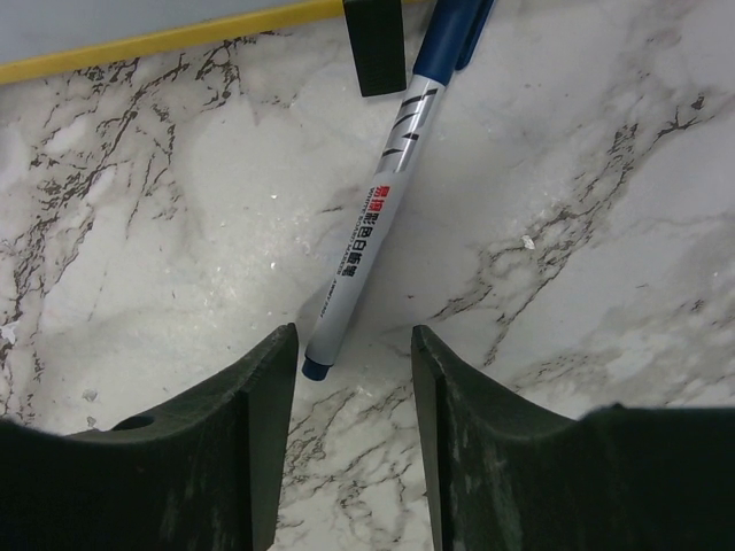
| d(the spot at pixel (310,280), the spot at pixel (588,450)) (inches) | 4.8 |
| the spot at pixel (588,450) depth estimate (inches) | 1.5 |
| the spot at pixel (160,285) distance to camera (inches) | 6.2 |
